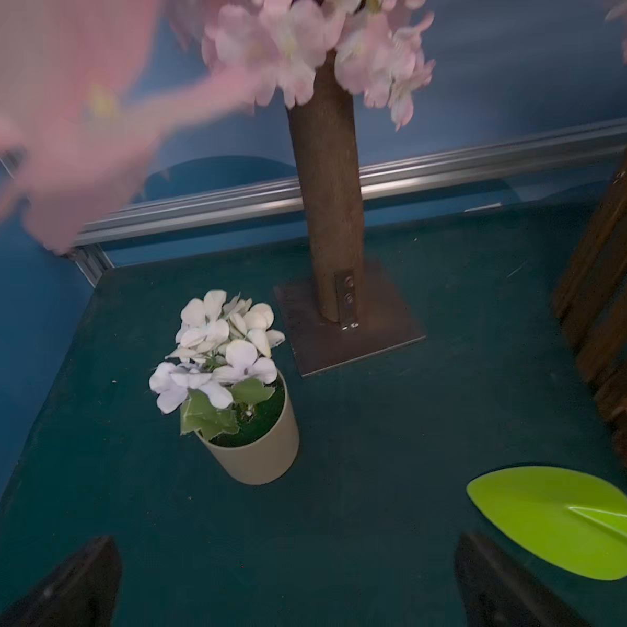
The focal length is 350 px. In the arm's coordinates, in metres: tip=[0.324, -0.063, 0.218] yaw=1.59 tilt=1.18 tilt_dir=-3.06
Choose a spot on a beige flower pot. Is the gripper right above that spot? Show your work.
Beige flower pot: at (255, 445)
Where the gripper would land: (333, 604)
Gap right in the picture ≈ -0.046 m
Gap up in the picture ≈ 0.085 m
Picture right, in the arm's axes = (cos(yaw), sin(yaw)) = (cos(1.59), sin(1.59)) = (-0.019, 1.000)
Picture up, in the arm's axes = (-sin(yaw), cos(yaw)) = (-1.000, -0.019)
Move = gap right * picture right + gap up * picture up = -0.046 * (-0.019, 1.000) + 0.085 * (-1.000, -0.019) = (-0.084, -0.048) m
Target = tip + move = (0.324, -0.063) + (-0.084, -0.048) = (0.240, -0.111) m
Length of the move = sqrt((-0.084)^2 + (-0.048)^2) = 0.097 m
Lined up (within 0.02 m)? 0.097 >= 0.02, so no
